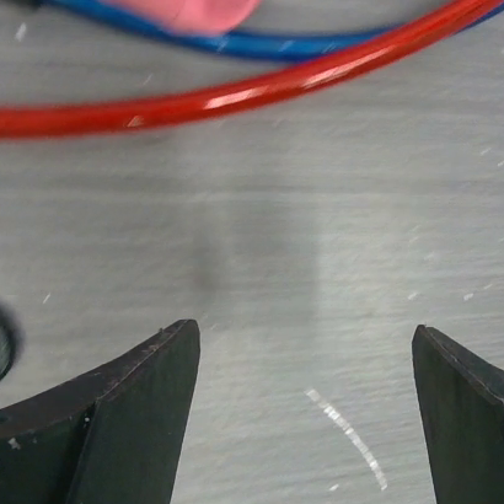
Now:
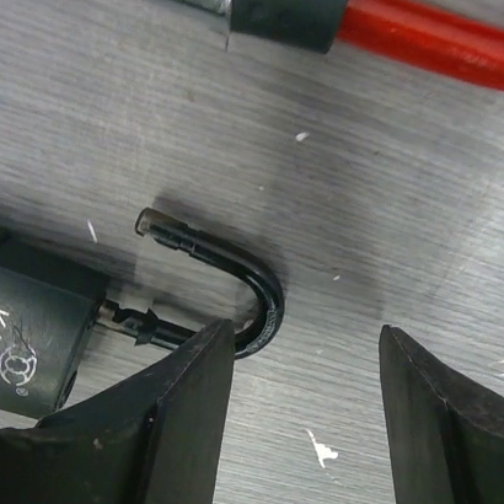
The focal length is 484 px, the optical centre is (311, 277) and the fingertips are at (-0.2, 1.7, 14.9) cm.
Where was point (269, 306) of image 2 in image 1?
[0, 343]
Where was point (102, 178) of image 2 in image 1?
out of view
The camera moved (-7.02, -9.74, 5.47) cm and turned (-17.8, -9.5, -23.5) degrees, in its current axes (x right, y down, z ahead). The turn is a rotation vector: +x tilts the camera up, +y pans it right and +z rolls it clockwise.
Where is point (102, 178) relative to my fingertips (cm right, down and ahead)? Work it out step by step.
Same point in image 1: out of view, so can't triangulate
Depth by eye: about 13.6 cm
Right of the camera = (x - centre x) * depth / focal length = (102 - 311) * 13.6 / 484 = -5.9 cm
Down from the camera = (y - centre y) * depth / focal length = (178 - 277) * 13.6 / 484 = -2.8 cm
Offset = (right, down, depth) - fingertips = (-5.9, -2.8, 13.6) - (-0.2, 1.7, 14.9) = (-5.7, -4.5, -1.3) cm
Is that point where the fingertips would close? no
